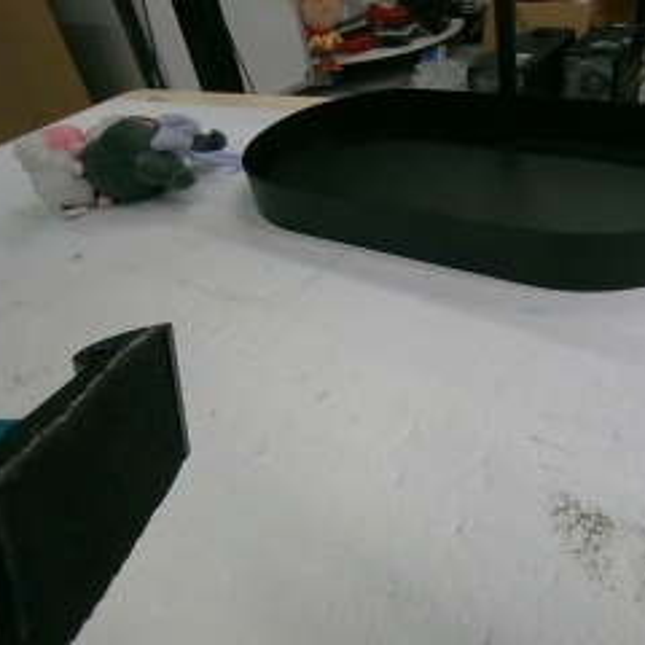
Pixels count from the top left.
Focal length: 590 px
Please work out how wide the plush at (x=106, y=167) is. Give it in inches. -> It measures about 2.2 inches.
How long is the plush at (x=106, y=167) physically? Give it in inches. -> Roughly 5.3 inches at its longest.
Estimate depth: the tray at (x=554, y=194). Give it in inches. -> Estimated at 13.1 inches.
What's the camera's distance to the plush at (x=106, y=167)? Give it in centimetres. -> Somewhere near 38.9 centimetres.
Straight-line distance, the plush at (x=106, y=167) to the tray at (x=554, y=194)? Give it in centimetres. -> 29.1 centimetres or so.
